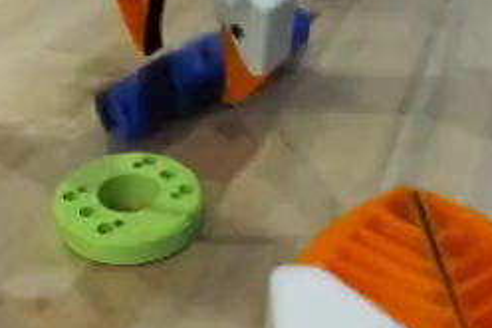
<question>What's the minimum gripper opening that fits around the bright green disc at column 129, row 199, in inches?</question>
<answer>Close to 3.4 in.</answer>
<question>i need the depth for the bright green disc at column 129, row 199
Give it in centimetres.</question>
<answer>45.2 cm from the camera.</answer>
